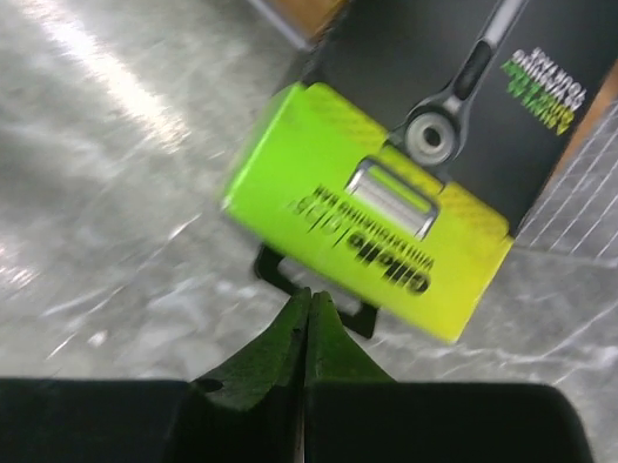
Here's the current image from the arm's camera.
range the surface at [276, 123] to the surface at [322, 253]:
0.043 m.
range the surface at [382, 373] to the surface at [543, 448]:
0.053 m.
range the surface at [414, 165] to the surface at [373, 369]:
0.090 m.
lens-to-surface at [373, 369] distance:
0.083 m.
camera range to the surface at [4, 217]:
0.184 m.
closest to lens, the surface at [322, 253] or the surface at [382, 373]:
The surface at [382, 373].
the surface at [414, 165] range from camera:
0.155 m.
the surface at [543, 448] range from camera:
0.029 m.
